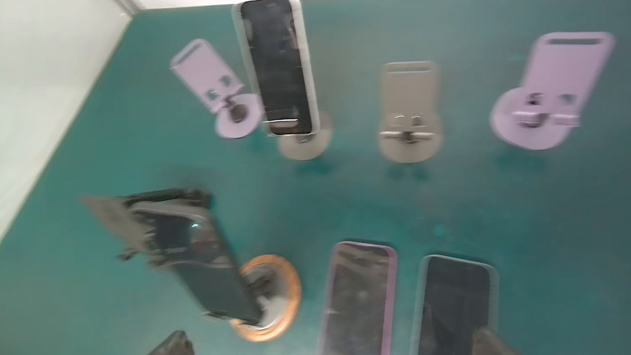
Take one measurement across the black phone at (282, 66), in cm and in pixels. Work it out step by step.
True size ≈ 7.4 cm
Opposite edges: (248, 72), (308, 62)
Apparent size = √((308 − 248)² + (72 − 62)²) = 61 px
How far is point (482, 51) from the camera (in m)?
0.41
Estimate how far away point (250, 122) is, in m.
0.47
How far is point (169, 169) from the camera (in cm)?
47.9
